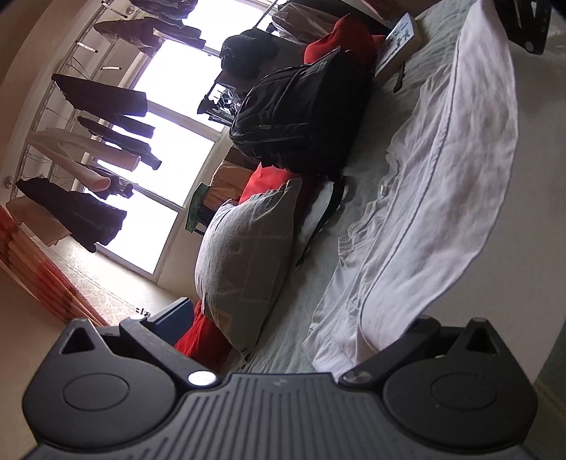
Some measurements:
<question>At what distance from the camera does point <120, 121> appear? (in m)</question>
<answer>1.39</answer>
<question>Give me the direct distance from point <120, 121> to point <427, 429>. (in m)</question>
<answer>1.93</answer>
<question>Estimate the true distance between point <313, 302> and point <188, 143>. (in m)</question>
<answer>2.36</answer>
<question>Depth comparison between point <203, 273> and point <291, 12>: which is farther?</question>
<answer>point <291, 12></answer>
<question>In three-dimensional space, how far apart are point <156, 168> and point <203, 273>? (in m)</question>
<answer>1.80</answer>
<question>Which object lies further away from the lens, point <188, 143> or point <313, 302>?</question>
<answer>point <188, 143></answer>
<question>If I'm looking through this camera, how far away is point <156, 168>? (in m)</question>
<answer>2.18</answer>
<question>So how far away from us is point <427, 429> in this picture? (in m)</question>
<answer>0.04</answer>
